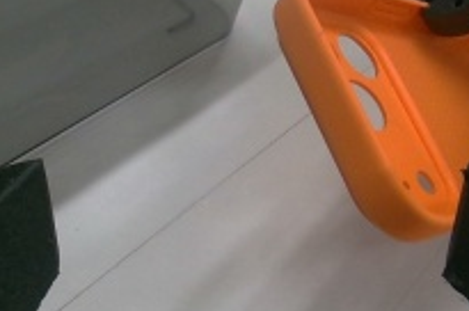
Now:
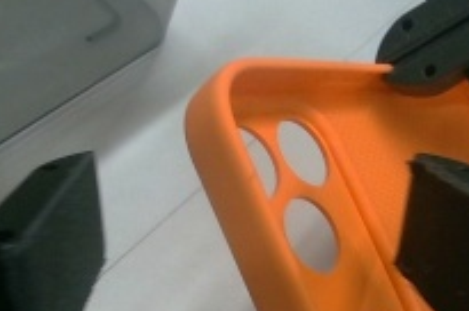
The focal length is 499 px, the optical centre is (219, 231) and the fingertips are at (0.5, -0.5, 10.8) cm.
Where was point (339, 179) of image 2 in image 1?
[386, 79]
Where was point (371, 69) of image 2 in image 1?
[412, 2]
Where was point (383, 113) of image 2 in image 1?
[422, 45]
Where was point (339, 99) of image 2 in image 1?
[386, 27]
